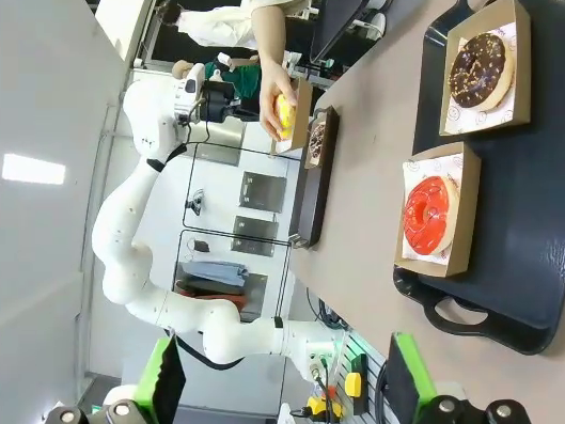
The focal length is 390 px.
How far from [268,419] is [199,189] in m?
2.889

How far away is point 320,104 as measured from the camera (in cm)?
120.3

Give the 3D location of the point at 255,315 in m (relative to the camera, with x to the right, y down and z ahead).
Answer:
(-0.308, 1.193, 4.360)

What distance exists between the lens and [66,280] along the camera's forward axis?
3368 mm

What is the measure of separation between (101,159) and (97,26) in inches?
57.90

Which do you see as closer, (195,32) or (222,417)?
(195,32)

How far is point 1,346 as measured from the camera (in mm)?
2140

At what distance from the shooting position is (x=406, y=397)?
0.338 feet

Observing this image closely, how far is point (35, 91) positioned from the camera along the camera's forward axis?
2.303 m

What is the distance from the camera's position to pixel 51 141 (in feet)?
8.915

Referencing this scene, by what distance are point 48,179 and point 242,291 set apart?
2436 millimetres

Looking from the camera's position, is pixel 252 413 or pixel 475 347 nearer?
pixel 475 347

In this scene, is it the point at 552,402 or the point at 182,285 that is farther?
the point at 182,285

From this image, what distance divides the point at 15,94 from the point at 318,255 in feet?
7.588

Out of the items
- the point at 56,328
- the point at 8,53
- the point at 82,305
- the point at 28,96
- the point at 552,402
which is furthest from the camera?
the point at 82,305

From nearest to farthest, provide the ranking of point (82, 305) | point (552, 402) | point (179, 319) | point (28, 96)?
point (552, 402) < point (179, 319) < point (28, 96) < point (82, 305)

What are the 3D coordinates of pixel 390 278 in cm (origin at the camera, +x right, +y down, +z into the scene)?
(16.2, 9.8, 56.1)

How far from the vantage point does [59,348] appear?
10.574 ft

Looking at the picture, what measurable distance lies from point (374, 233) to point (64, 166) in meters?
3.198

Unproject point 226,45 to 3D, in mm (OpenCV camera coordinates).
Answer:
(-357, -1087, 2352)

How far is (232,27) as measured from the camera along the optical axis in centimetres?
224.2

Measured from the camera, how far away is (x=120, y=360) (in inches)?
161.25

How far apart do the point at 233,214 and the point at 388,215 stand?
3780mm
